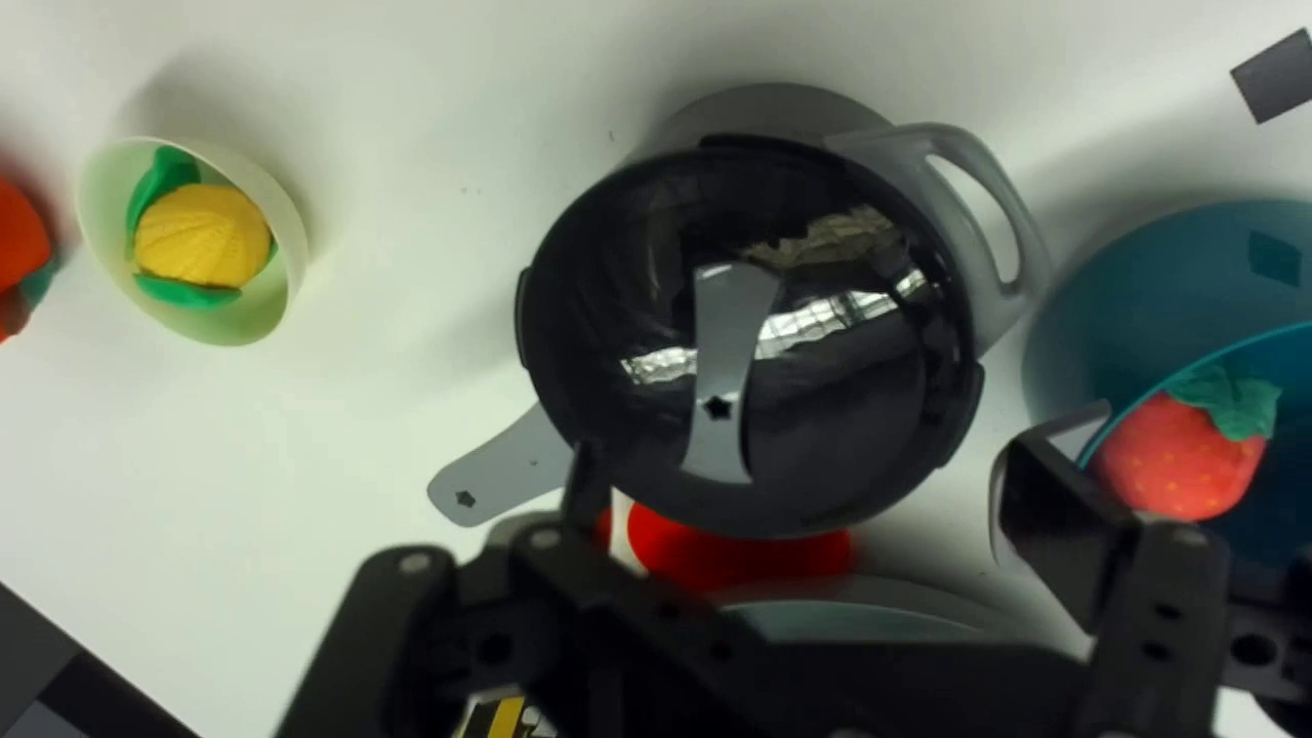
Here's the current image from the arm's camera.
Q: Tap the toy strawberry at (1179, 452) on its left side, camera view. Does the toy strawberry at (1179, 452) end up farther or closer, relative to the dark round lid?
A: Farther.
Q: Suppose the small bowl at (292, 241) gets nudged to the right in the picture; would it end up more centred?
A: Yes.
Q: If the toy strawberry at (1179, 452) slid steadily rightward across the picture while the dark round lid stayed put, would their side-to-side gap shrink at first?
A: No.
